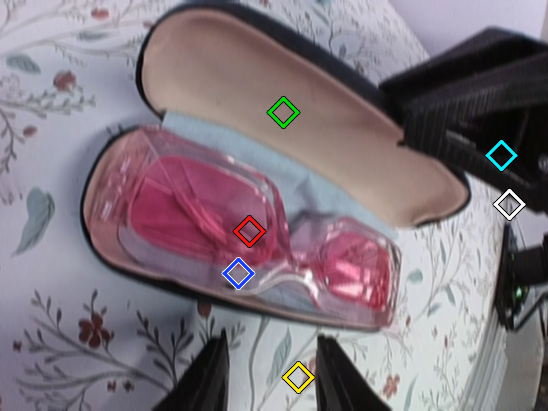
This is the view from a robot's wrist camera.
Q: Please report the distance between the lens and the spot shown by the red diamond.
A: 100mm
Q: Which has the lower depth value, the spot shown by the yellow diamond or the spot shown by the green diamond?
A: The spot shown by the green diamond
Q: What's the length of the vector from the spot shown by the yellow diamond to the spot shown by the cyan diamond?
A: 137mm
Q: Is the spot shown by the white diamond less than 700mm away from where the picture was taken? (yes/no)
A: Yes
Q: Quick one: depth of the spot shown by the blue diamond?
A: 93mm
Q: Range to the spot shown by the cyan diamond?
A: 95mm
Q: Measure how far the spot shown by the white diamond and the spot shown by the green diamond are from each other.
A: 619mm
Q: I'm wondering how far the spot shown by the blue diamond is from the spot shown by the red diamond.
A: 15mm
